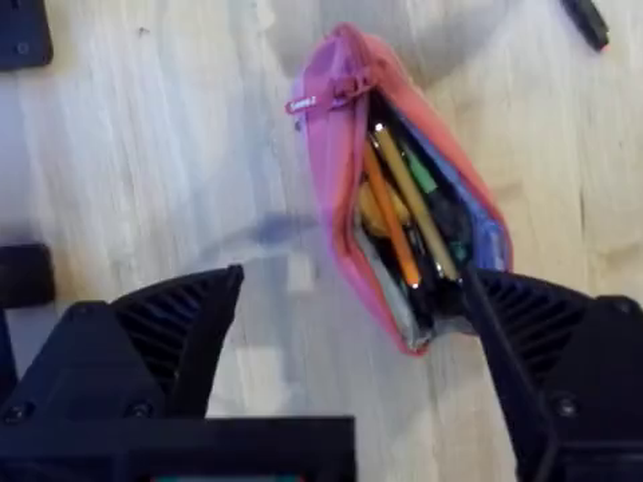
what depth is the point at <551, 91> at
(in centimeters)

Around 36.0 centimeters

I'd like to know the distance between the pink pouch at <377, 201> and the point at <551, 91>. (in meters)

Around 0.163 meters

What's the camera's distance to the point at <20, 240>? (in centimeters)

Around 38.0 centimeters

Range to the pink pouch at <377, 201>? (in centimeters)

Around 33.2 centimeters

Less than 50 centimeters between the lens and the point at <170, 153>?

Yes

